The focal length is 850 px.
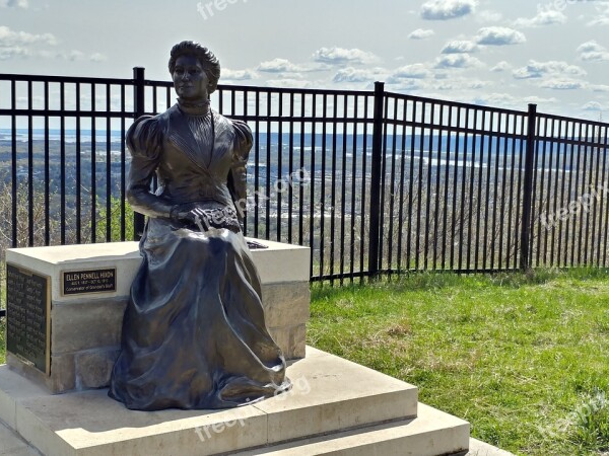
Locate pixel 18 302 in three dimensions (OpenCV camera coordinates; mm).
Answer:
(-1715, 448, 5072)

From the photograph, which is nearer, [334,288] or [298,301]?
[298,301]

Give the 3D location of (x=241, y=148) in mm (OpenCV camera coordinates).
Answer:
(-397, -498, 5326)

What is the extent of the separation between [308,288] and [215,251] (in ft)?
3.66

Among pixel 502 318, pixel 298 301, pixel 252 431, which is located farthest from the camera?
pixel 502 318

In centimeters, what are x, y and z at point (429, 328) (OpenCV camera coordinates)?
(112, 91, 771)

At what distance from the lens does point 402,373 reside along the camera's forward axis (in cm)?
642

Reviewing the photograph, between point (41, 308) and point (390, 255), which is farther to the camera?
point (390, 255)

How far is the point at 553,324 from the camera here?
809cm

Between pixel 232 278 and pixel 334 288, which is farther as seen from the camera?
pixel 334 288

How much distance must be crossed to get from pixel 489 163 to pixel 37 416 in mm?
7690

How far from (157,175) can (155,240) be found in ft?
1.60

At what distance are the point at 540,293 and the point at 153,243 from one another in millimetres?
5835

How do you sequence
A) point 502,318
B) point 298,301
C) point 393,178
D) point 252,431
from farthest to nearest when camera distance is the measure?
1. point 393,178
2. point 502,318
3. point 298,301
4. point 252,431

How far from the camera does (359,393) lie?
490 centimetres

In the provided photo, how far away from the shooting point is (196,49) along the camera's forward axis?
16.2ft

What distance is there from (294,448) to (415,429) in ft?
2.57

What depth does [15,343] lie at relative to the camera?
5.12 metres

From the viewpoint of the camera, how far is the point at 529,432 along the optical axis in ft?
17.9

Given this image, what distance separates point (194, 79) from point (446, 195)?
6.02 meters

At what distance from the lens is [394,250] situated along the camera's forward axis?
51.3 feet

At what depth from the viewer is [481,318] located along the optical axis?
8.16m

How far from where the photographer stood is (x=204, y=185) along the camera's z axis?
5062mm
